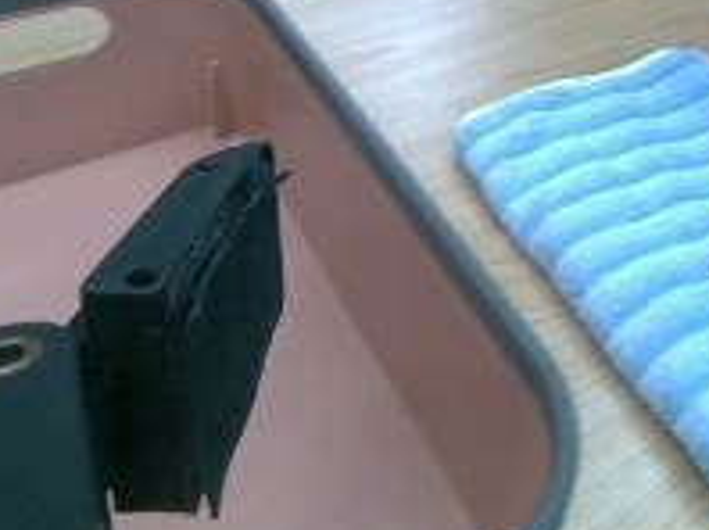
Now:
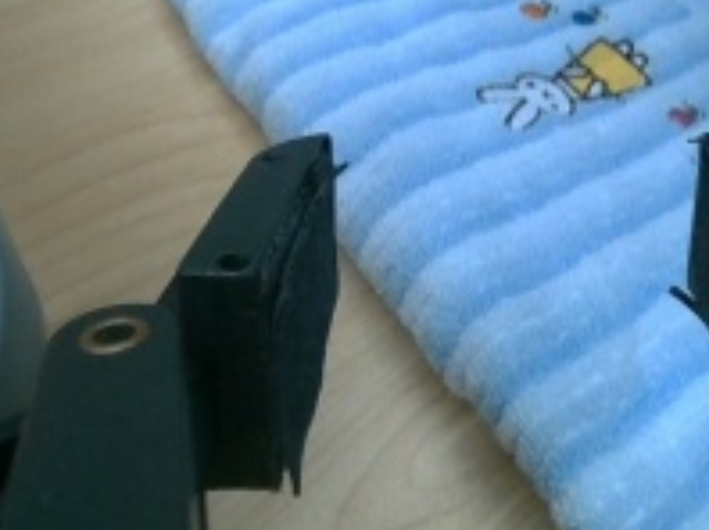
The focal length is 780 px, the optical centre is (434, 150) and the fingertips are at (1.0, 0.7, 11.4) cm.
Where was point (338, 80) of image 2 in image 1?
[612, 248]
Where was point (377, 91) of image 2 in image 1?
[642, 259]
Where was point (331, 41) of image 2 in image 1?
[601, 216]
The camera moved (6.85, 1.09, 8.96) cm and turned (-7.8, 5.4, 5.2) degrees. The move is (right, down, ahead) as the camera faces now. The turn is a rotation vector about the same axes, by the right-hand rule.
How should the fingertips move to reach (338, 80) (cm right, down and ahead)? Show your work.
Same point in image 1: (612, 248)
Lens distortion: small
Without the rotation = (612, 248) rotated by (7.8, -5.4, -5.2) degrees = (538, 128)
Disparity in x = 538 - 338 = 200 px
Pixels from centre = 538 - 434 = 104 px
Depth = (focal length * move right - pixels from centre * move ahead) / disparity = (780 * 6.85 - 104 * 8.96) / 200 = (5343 - 931.84) / 200 = 4411.16 / 200 = 22.1 cm
Right of the camera = (x - centre x) * depth / focal length = (338 - 434) * 22.1 / 780 = -2.7 cm
Down from the camera = (y - centre y) * depth / focal length = (80 - 150) * 22.1 / 780 = -2.0 cm
From the fingertips = (right, down, depth) - fingertips = (-2.7, -2.0, 22.1) - (1.0, 0.7, 11.4) = (-3.7, -2.7, 10.7) cm
Would closing now pinch that exact spot? no
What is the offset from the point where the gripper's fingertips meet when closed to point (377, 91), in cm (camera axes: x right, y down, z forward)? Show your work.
Same point in image 1: (642, 259)
Lens distortion: small
Without the rotation = (642, 259) rotated by (7.8, -5.4, -5.2) degrees = (568, 136)
Disparity in x = 568 - 377 = 191 px
Pixels from centre = 568 - 434 = 134 px
Depth = (focal length * move right - pixels from centre * move ahead) / disparity = (780 * 6.85 - 134 * 8.96) / 191 = (5343 - 1200.64) / 191 = 4142.36 / 191 = 21.7 cm
Right of the camera = (x - centre x) * depth / focal length = (377 - 434) * 21.7 / 780 = -1.6 cm
Down from the camera = (y - centre y) * depth / focal length = (91 - 150) * 21.7 / 780 = -1.6 cm
From the fingertips = (right, down, depth) - fingertips = (-1.6, -1.6, 21.7) - (1.0, 0.7, 11.4) = (-2.6, -2.3, 10.3) cm
Would closing now pinch that exact spot? no
